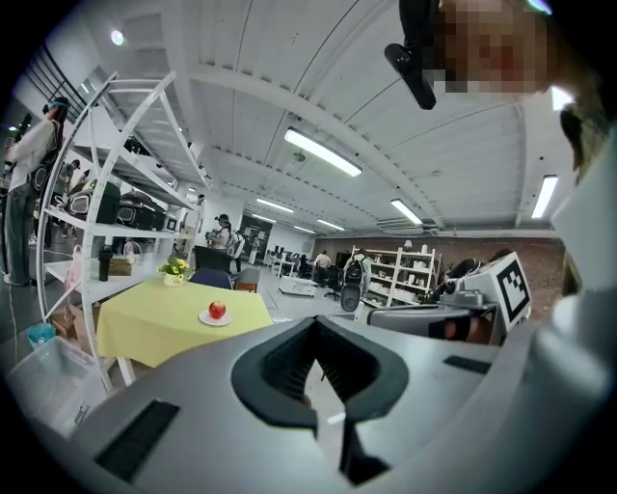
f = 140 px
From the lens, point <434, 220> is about two hundred ninety-four centimetres away.
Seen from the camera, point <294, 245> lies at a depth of five hundred sixty-five centimetres.
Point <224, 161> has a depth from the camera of two hundred eighty centimetres.
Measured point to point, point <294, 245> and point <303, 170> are three hundred sixteen centimetres apart.
